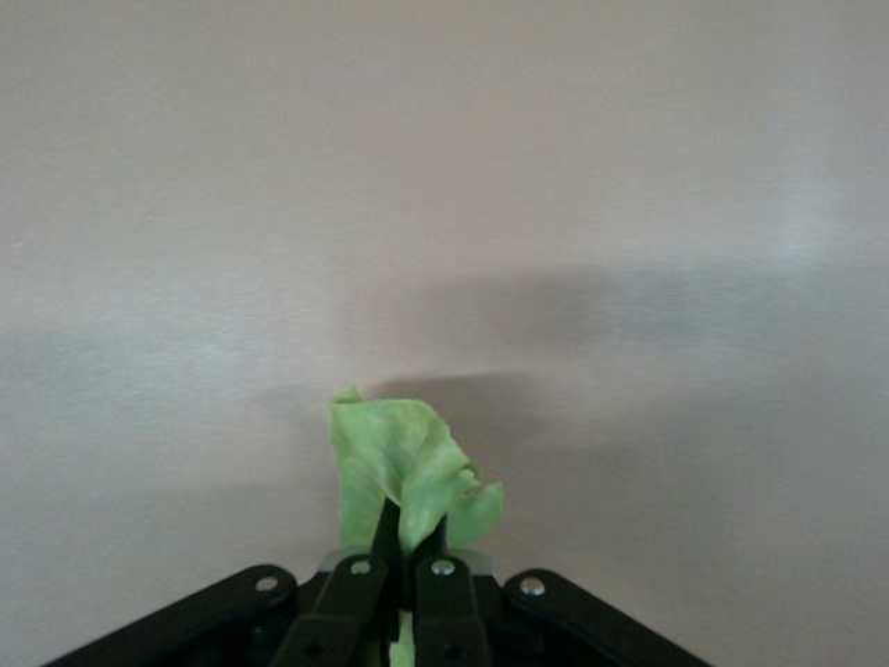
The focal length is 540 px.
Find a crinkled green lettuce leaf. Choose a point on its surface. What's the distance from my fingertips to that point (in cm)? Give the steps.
Where the fingertips would meet: pixel (415, 543), depth ≈ 16.4 cm
Crinkled green lettuce leaf: pixel (403, 474), depth ≈ 14.2 cm
Forward = object depth - fingertip depth = 14.2 - 16.4 = -2.2 cm
Right of the fingertips ≈ -0.2 cm
Down from the fingertips ≈ -2.7 cm
Straight-line distance = √(forward² + right² + down²) = √((-2.2)² + (-0.2)² + (-2.7)²) = 3.5 cm
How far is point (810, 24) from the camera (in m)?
0.201
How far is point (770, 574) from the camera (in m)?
0.205
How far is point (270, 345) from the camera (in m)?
0.197
